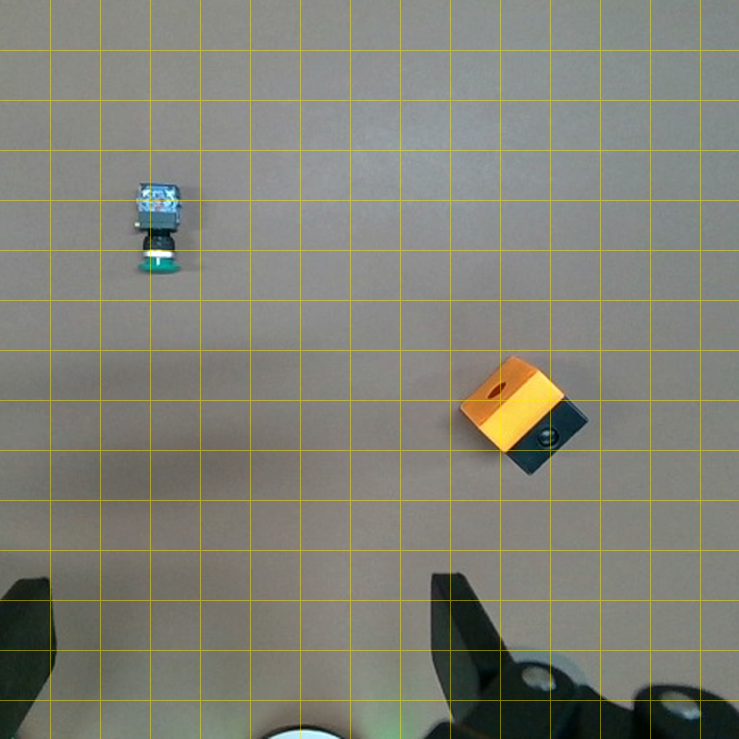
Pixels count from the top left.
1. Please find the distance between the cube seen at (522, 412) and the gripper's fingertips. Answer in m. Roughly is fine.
I'd put it at 0.44 m.
